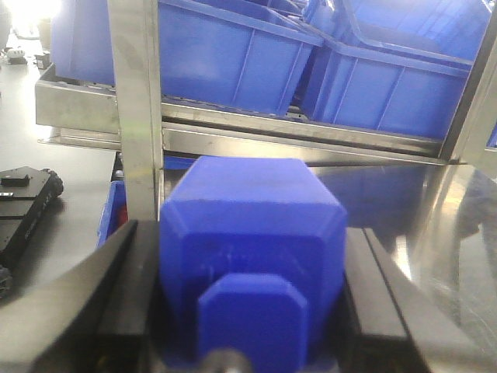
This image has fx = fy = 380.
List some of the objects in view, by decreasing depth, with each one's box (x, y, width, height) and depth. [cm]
- blue plastic bin: [304, 0, 187, 61]; 89.8 cm
- blue plastic bin: [52, 0, 270, 115]; 70.2 cm
- metal shelf rack: [36, 0, 461, 220]; 58.7 cm

